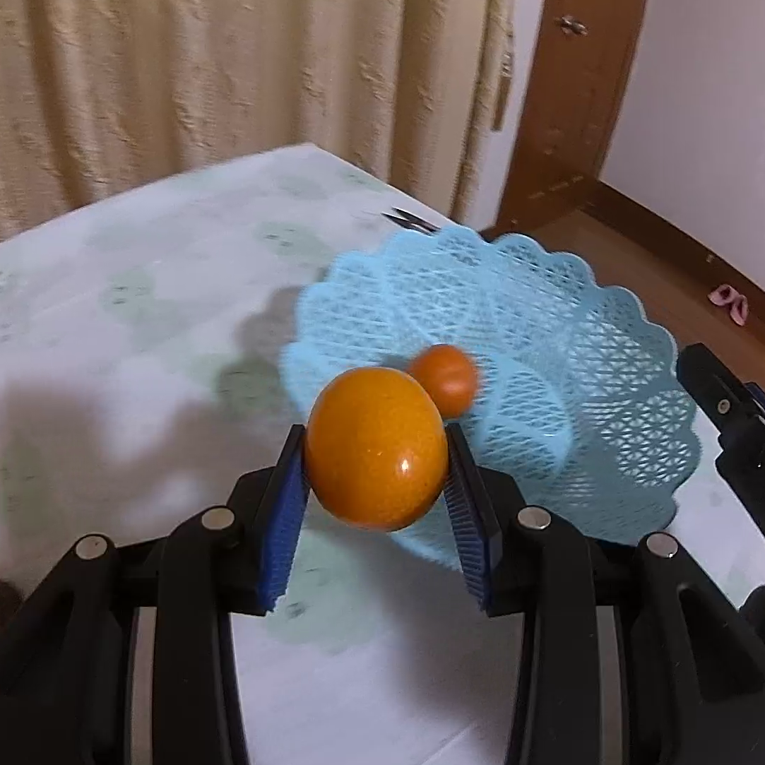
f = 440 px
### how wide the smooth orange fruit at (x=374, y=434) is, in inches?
A grasp on the smooth orange fruit at (x=374, y=434) requires a jaw opening of about 1.4 inches.

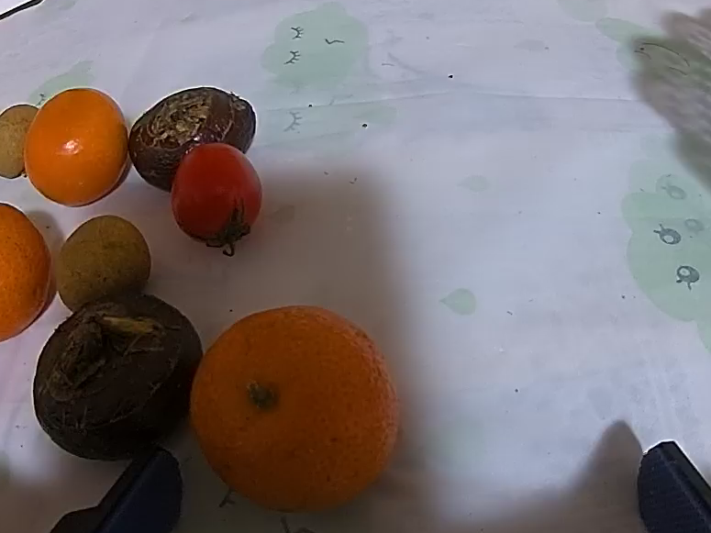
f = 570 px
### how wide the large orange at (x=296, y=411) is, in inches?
A grasp on the large orange at (x=296, y=411) requires a jaw opening of about 1.4 inches.

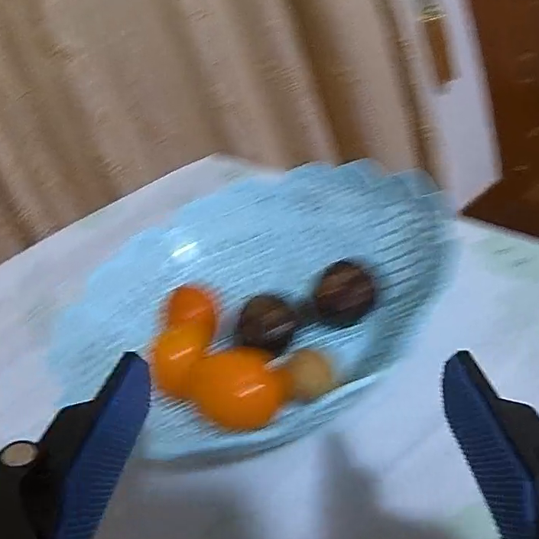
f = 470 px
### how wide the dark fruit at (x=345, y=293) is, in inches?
A grasp on the dark fruit at (x=345, y=293) requires a jaw opening of about 1.4 inches.

